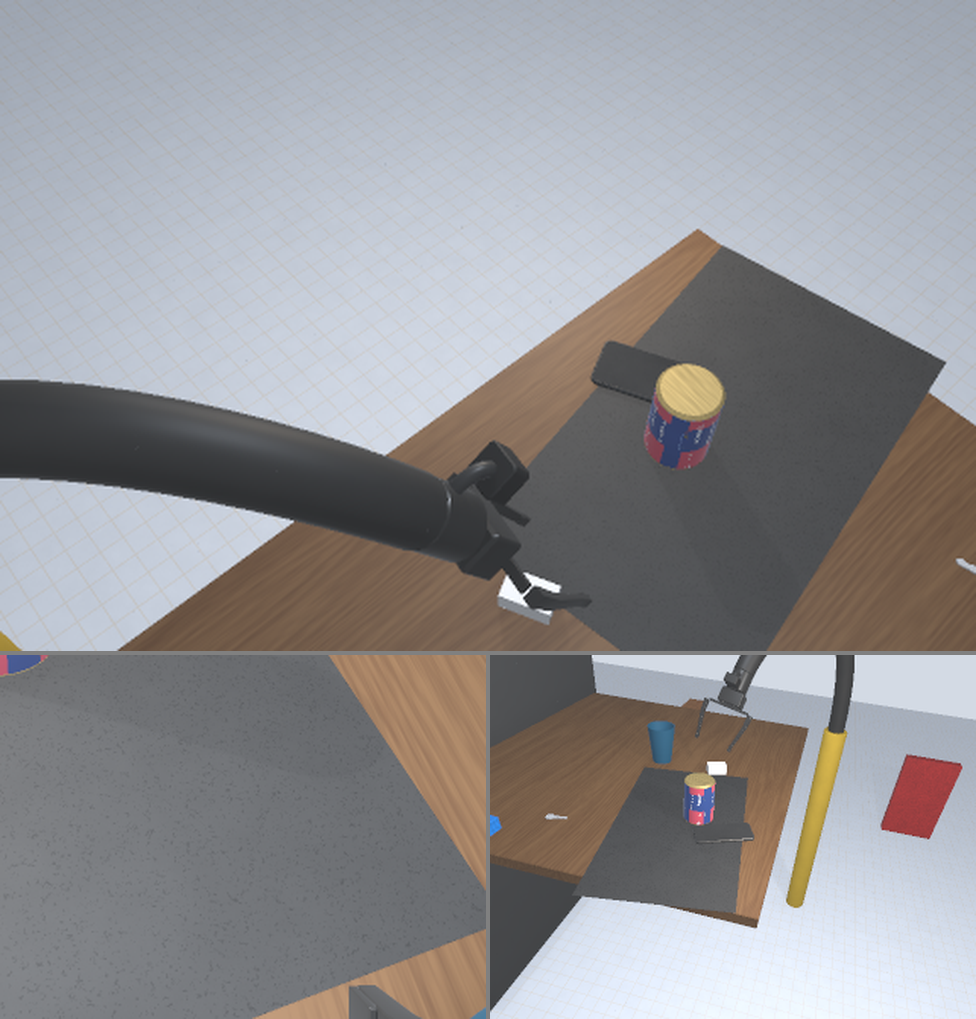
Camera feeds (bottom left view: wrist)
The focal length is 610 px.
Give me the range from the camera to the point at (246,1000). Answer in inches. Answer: Close to 10.5 inches.
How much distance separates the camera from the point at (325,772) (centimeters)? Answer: The depth is 34.2 centimeters.
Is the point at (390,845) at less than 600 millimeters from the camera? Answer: yes
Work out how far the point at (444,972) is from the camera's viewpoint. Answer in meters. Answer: Roughly 0.301 meters from the viewpoint.
